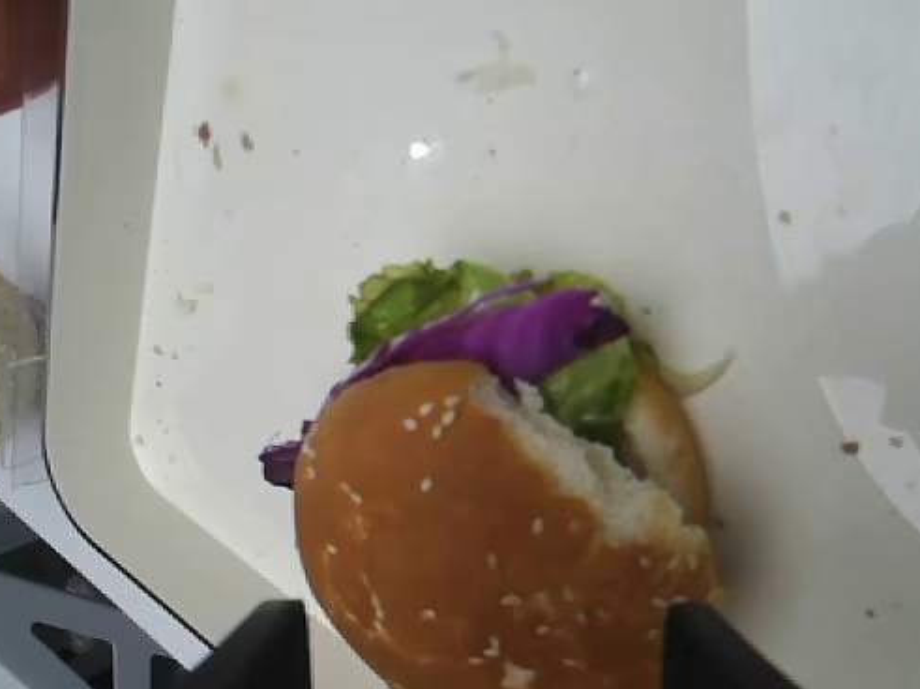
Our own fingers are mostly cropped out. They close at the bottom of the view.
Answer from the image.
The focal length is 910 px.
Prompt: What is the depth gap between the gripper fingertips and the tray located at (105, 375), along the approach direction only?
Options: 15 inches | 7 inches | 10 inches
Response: 7 inches

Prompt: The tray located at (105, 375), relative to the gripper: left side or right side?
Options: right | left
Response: left

